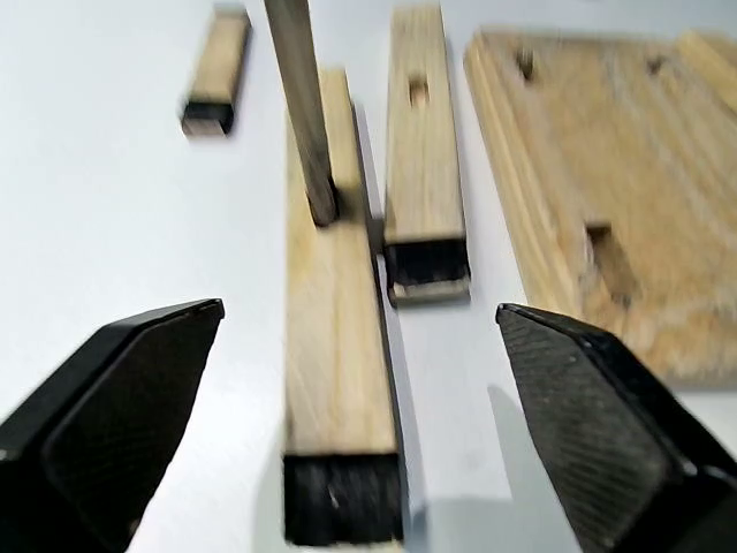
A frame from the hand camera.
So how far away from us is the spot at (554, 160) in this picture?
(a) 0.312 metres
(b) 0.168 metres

b

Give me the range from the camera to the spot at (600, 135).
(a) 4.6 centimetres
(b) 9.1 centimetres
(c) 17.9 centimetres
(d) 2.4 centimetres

c

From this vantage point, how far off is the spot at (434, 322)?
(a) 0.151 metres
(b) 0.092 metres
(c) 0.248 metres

a

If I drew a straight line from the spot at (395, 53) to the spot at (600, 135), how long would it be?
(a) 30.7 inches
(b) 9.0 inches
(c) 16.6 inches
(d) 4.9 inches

d

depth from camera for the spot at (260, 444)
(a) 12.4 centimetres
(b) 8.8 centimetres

a

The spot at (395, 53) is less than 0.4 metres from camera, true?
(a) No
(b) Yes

b

